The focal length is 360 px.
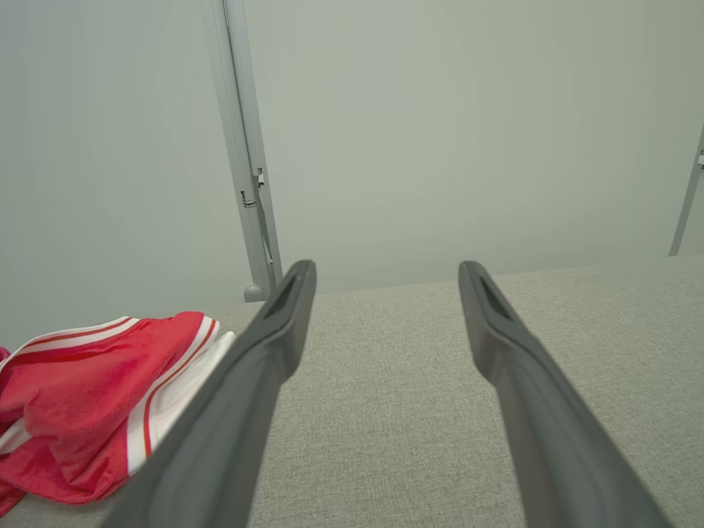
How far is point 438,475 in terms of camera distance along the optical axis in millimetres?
232

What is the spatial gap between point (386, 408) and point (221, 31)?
24.45 inches

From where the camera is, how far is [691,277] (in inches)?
17.84

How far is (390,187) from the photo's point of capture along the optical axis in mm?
694

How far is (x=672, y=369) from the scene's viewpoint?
0.290 m

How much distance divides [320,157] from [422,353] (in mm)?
452

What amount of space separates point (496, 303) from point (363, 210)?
2.084 feet

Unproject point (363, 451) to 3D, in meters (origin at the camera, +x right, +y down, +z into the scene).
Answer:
(0.008, 0.131, 0.253)

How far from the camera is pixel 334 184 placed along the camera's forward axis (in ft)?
2.258

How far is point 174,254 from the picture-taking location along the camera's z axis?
0.718 m

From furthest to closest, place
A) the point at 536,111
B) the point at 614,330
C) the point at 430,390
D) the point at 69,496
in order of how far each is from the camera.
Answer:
1. the point at 536,111
2. the point at 614,330
3. the point at 430,390
4. the point at 69,496

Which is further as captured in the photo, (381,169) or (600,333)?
(381,169)

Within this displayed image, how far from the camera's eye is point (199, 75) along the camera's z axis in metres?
0.598

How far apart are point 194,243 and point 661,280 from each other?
772 mm

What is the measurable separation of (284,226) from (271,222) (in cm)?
2.7

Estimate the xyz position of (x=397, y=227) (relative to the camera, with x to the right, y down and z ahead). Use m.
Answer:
(0.093, -0.075, 0.728)

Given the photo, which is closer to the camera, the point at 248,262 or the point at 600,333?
the point at 600,333

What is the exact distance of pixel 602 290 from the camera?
0.434 meters

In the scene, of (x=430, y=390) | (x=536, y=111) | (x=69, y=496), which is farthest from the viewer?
(x=536, y=111)

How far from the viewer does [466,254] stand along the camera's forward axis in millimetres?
753

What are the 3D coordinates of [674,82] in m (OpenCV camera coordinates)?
(0.623, -0.352, 0.622)

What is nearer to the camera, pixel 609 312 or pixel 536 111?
pixel 609 312

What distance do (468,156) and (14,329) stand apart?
0.990 meters
